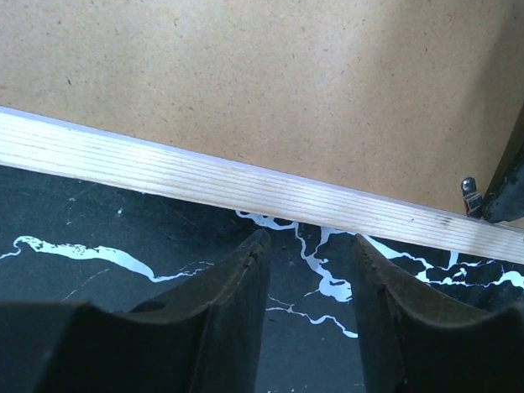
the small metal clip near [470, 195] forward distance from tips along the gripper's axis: 2.4 cm
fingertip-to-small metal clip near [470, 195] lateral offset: 7.4 cm right
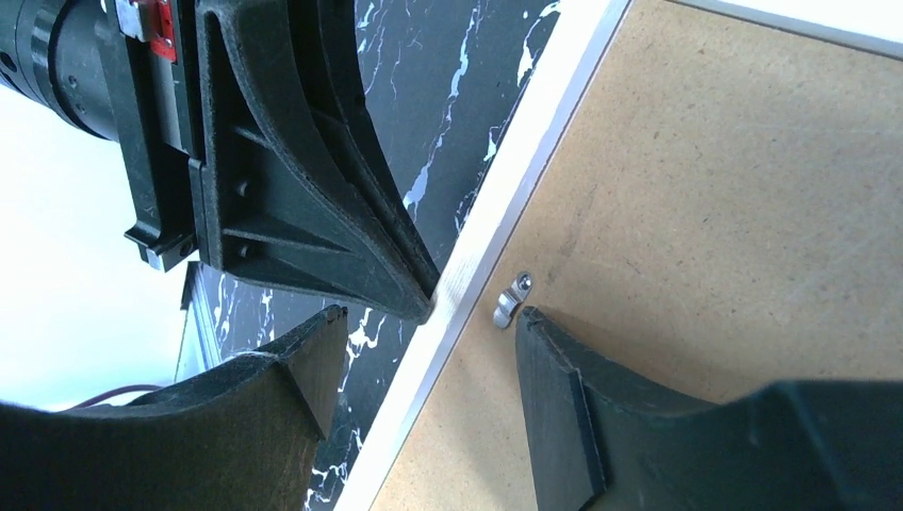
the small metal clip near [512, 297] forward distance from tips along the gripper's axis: 1.0 cm
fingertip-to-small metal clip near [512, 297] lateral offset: 2.9 cm right
